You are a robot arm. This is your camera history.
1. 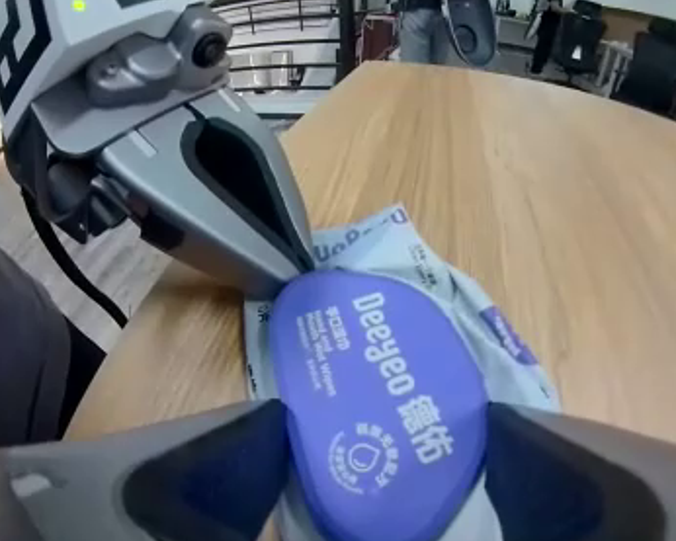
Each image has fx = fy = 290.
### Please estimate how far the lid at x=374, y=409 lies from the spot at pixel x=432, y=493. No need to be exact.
The distance from the lid at x=374, y=409 to the spot at pixel x=432, y=493 is 0.03 metres.

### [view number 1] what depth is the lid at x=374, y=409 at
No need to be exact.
The lid at x=374, y=409 lies at roughly 0.09 metres from the camera.

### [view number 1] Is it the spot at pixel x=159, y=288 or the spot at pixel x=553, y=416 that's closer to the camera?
Measured from the camera, the closer of the spot at pixel x=159, y=288 and the spot at pixel x=553, y=416 is the spot at pixel x=553, y=416.

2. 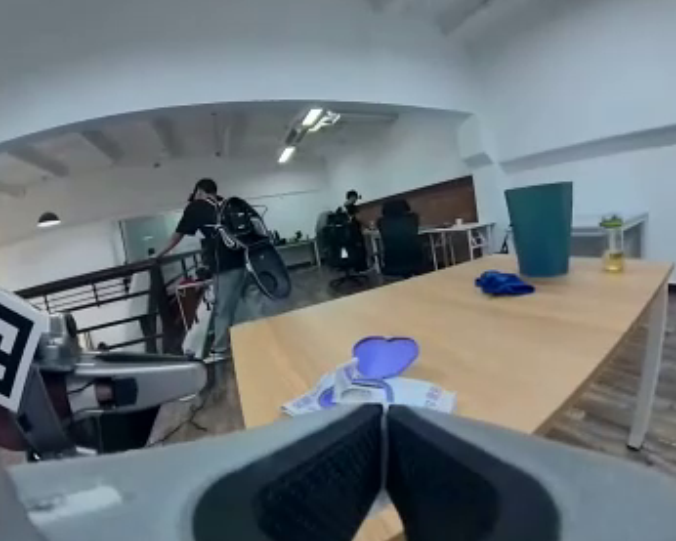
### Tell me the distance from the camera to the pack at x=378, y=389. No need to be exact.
In this image, the depth of the pack at x=378, y=389 is roughly 0.37 metres.

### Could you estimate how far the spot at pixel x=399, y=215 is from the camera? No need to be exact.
Along the camera's viewing axis, the spot at pixel x=399, y=215 is 3.24 metres out.

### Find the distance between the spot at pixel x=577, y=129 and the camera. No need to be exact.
The depth of the spot at pixel x=577, y=129 is 2.06 metres.

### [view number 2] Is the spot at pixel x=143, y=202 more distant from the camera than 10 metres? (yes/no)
no

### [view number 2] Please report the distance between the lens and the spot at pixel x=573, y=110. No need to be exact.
The spot at pixel x=573, y=110 appears at a camera distance of 2.04 metres.

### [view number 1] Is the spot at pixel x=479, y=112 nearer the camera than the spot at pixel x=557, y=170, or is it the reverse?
In the comparison between the spot at pixel x=479, y=112 and the spot at pixel x=557, y=170, the closer to the camera is the spot at pixel x=557, y=170.

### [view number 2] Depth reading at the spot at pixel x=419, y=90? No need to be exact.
The spot at pixel x=419, y=90 lies at roughly 2.70 metres from the camera.

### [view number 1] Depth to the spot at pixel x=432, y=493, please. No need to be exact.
By my estimate, the spot at pixel x=432, y=493 is 0.08 metres from the camera.

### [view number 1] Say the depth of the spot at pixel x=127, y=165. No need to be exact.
From where the picture was taken, the spot at pixel x=127, y=165 is about 0.10 metres away.

